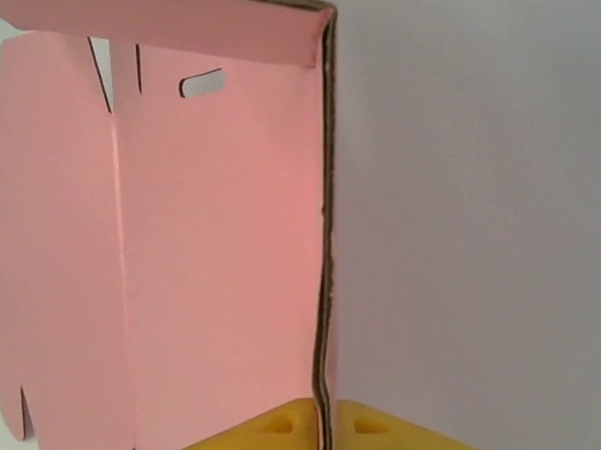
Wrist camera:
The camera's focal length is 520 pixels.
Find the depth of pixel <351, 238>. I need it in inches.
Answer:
I'd say 11.2in.
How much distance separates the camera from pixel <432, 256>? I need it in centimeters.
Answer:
27.1cm.
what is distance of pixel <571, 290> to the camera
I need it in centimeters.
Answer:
Roughly 24.9cm from the viewpoint.
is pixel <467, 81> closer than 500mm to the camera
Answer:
Yes
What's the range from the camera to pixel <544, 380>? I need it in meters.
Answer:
The camera is 0.239m from pixel <544, 380>.
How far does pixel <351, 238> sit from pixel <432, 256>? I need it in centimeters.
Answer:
About 4.4cm.
